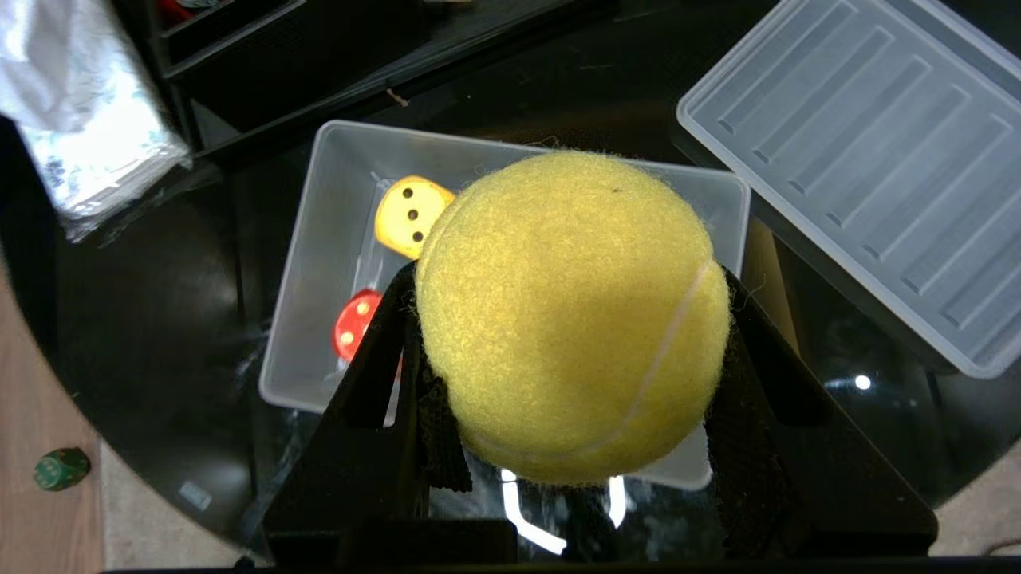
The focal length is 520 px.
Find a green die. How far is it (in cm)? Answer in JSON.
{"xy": [61, 469], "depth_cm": 82.0}
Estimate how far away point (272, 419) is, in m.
0.39
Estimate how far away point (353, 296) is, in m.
0.36
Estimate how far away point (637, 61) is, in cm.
39.3
